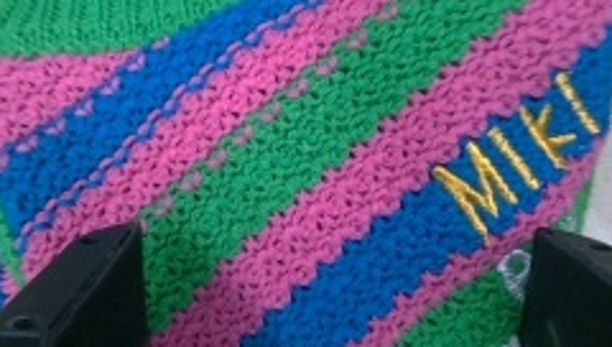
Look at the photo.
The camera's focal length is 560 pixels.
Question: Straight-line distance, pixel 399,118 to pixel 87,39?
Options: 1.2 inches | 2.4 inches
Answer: 2.4 inches

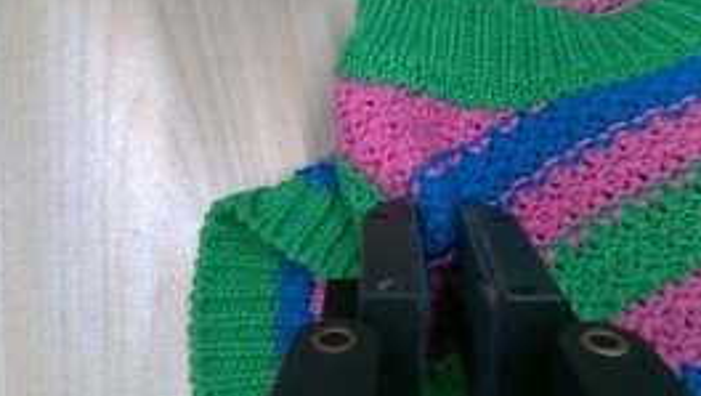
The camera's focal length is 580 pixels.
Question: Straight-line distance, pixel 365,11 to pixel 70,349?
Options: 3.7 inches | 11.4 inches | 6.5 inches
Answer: 3.7 inches

